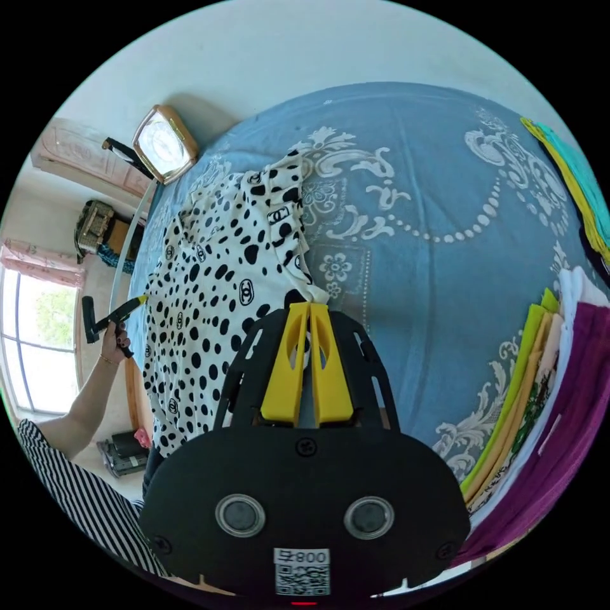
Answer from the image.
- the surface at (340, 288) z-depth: 21 centimeters
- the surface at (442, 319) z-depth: 15 centimeters
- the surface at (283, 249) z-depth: 24 centimeters
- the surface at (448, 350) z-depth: 15 centimeters
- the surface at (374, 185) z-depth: 20 centimeters
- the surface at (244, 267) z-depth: 28 centimeters
